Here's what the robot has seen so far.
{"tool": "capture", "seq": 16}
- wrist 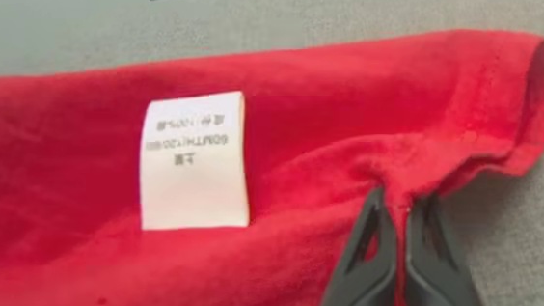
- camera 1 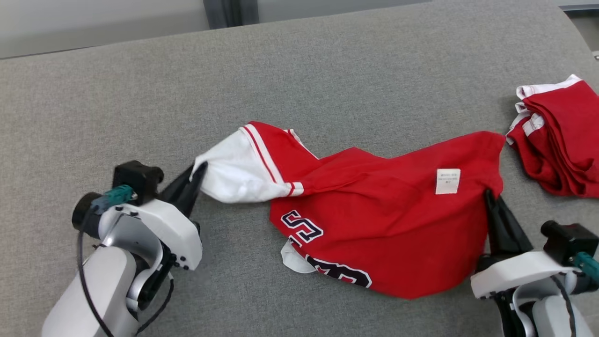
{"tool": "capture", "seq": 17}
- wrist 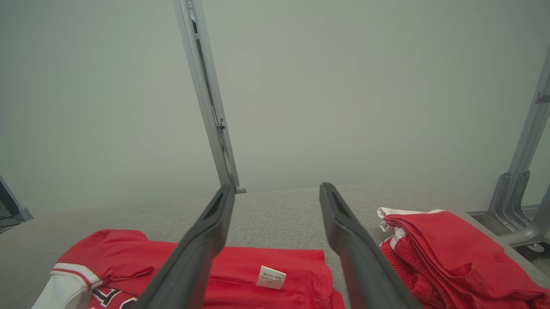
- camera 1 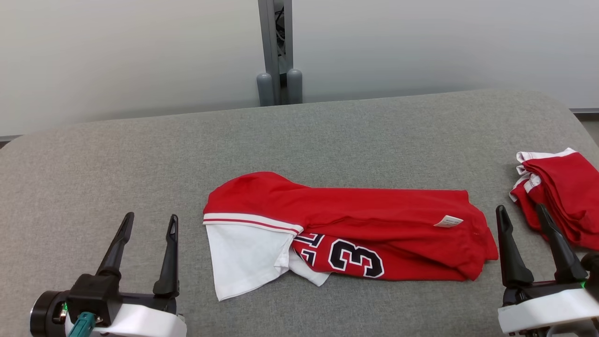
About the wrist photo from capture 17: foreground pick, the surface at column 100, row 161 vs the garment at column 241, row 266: the garment at column 241, row 266
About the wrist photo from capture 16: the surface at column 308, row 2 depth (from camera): 31.4cm
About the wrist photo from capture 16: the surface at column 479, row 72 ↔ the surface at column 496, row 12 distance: 11.9cm
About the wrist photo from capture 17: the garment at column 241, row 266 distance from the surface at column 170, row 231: 20.9cm
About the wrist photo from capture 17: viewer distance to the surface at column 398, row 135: 68.7cm
